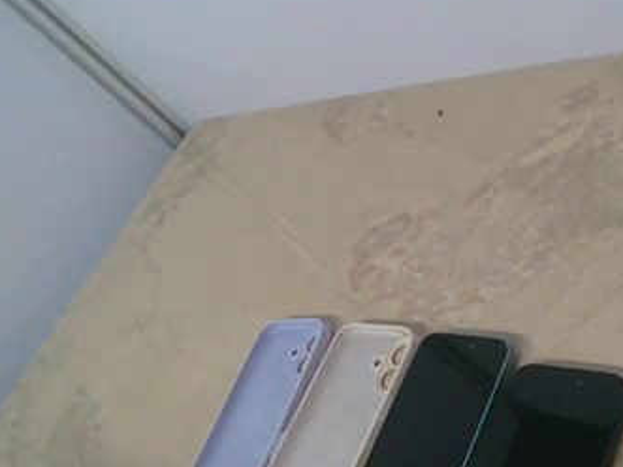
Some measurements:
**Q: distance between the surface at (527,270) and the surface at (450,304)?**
57 millimetres

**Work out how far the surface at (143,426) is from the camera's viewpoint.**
631 millimetres

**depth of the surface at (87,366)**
774 millimetres

